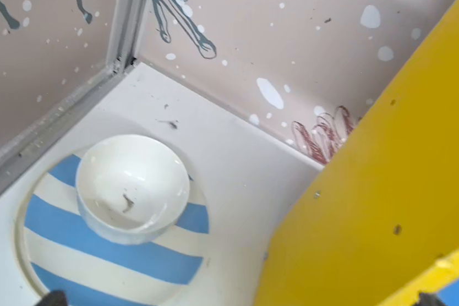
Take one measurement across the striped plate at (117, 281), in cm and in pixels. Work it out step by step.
Real span: about 20.0 cm
Opposite edges: (17, 221), (202, 261)
Apparent span = sqrt((202 - 17)^2 + (261 - 221)^2) = 189 px
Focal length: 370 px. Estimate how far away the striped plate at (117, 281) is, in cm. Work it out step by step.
Distance = focal length * real span / apparent span = 370 * 20.0 / 189 = 39.2 cm
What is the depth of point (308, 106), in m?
0.641
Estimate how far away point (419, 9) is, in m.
0.518
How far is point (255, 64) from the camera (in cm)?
63.2
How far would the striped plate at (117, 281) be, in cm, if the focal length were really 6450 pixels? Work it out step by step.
Distance = focal length * real span / apparent span = 6450 * 20.0 / 189 = 682.5 cm
